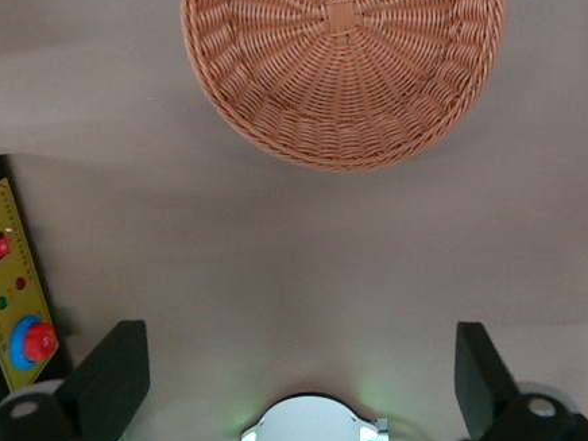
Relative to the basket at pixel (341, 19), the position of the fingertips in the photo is lower.
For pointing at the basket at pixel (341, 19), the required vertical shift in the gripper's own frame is up.
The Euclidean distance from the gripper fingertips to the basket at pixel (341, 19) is 40cm.
